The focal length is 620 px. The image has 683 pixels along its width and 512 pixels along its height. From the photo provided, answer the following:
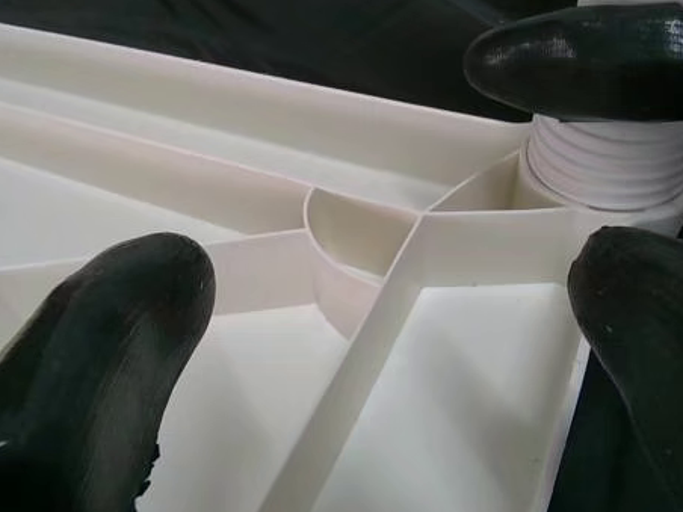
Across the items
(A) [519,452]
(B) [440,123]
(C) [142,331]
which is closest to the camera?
(C) [142,331]

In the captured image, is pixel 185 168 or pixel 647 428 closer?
pixel 647 428

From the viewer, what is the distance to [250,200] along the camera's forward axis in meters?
0.22

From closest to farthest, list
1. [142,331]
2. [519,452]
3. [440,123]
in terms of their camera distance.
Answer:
[142,331]
[519,452]
[440,123]

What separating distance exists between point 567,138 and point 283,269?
9.3 cm

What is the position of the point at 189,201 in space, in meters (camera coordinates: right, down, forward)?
(-0.058, -0.021, 0.233)

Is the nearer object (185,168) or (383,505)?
(383,505)

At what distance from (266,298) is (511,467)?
91 millimetres

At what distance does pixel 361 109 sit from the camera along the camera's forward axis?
0.22 meters

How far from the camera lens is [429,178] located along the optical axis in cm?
22.8

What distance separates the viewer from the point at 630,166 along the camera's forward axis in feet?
0.52

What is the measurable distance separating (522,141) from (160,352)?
0.16 metres

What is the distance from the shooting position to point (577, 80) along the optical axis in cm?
13.1

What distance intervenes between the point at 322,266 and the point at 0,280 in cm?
9.3

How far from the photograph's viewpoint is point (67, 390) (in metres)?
0.06

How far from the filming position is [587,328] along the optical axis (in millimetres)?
99

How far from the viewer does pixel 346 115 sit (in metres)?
0.23

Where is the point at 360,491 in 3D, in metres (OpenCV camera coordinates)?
(0.005, 0.060, 0.158)

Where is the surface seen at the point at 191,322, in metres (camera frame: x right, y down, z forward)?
(-0.023, 0.010, 0.094)

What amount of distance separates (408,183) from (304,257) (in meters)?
0.06

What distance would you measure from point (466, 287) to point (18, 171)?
0.21m

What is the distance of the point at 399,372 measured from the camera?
7.02 inches

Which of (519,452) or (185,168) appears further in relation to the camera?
(185,168)
